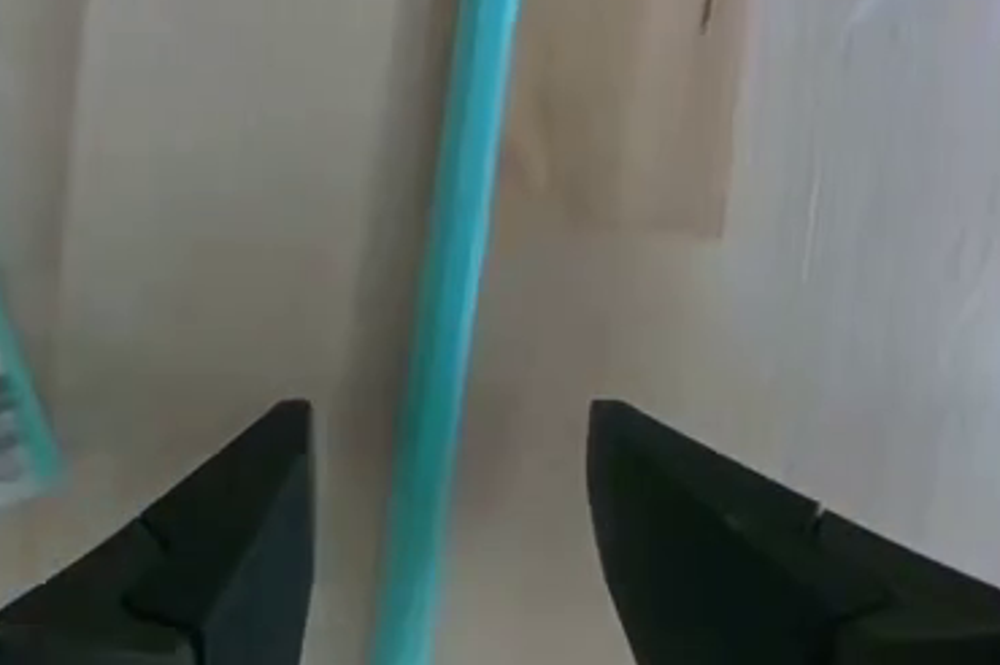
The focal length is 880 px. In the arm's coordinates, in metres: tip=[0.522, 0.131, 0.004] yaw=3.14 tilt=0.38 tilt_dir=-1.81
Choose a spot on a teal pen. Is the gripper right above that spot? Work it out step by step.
Teal pen: at (460, 212)
Going straight down, the gripper lands at: (471, 429)
Error right in the picture: about -0.002 m
Error up in the picture: about 0.028 m
Picture right, in the arm's axes = (cos(yaw), sin(yaw)) = (cos(3.14), sin(3.14)) = (-1.000, 0.002)
Picture up, in the arm's axes = (-sin(yaw), cos(yaw)) = (-0.002, -1.000)
Move = error right * picture right + error up * picture up = -0.002 * (-1.000, 0.002) + 0.028 * (-0.002, -1.000) = (0.002, -0.028) m
Target = tip + move = (0.522, 0.131) + (0.002, -0.028) = (0.524, 0.103) m
Distance to move = sqrt(0.002^2 + (-0.028)^2) = 0.028 m
Lined up (within 0.02 m)? 0.028 >= 0.02, so no
